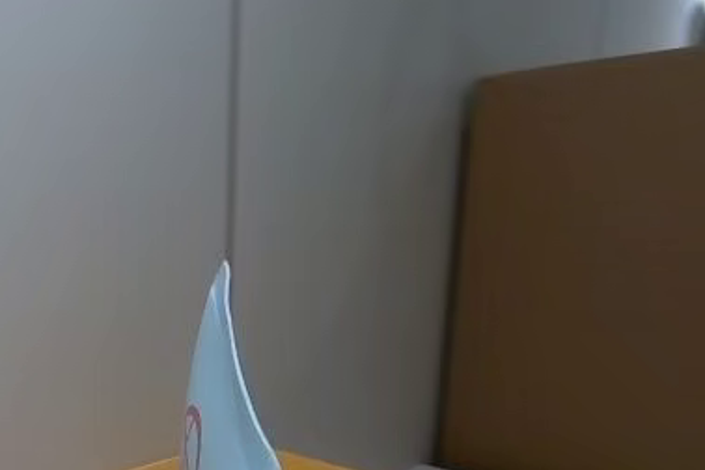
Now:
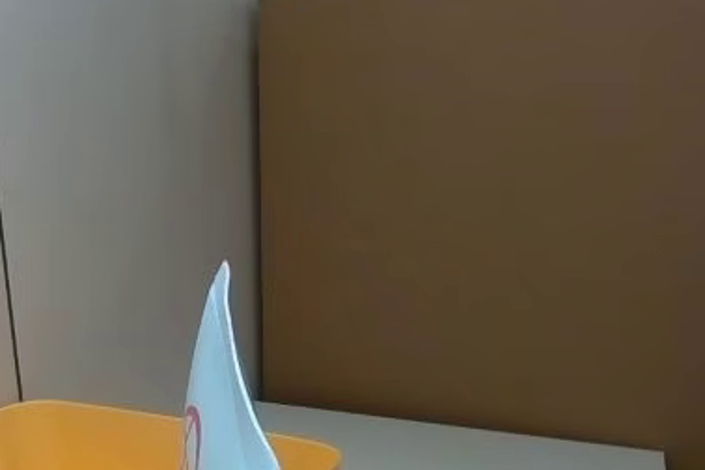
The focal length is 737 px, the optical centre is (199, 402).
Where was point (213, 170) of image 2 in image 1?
[416, 242]
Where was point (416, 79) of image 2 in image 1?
[636, 166]
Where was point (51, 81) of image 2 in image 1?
[287, 159]
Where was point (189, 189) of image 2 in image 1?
[392, 258]
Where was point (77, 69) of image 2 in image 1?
[309, 149]
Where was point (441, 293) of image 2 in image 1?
[642, 380]
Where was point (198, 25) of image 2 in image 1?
[418, 107]
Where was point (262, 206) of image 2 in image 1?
[458, 277]
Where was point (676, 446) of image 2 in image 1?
out of view
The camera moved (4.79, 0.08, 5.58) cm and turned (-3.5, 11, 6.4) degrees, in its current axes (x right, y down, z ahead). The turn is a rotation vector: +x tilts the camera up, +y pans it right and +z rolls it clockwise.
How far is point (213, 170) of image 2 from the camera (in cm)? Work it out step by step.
Match in image 1: (416, 242)
Lens distortion: small
Without the rotation = (416, 242) rotated by (3.5, -11, -6.4) degrees = (250, 185)
Disparity in x = 250 − 213 = 37 px
Pixels from centre = 250 − 199 = 51 px
Depth = (focal length × move right − pixels from centre × move ahead) ÷ disparity = (737 × 4.79 − 51 × 5.58) ÷ 37 = (3530.23 − 284.58) ÷ 37 = 3245.65 ÷ 37 = 87.7 cm
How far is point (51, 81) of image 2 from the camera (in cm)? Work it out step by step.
Match in image 1: (287, 159)
Lens distortion: small
Without the rotation = (287, 159) rotated by (3.5, -11, -6.4) degrees = (115, 108)
Disparity in x = 115 − 51 = 64 px
Pixels from centre = 115 − 199 = -84 px
Depth = (focal length × move right − pixels from centre × move ahead) ÷ disparity = (737 × 4.79 − (-84) × 5.58) ÷ 64 = (3530.23 − (-468.72)) ÷ 64 = 3998.95 ÷ 64 = 62.5 cm
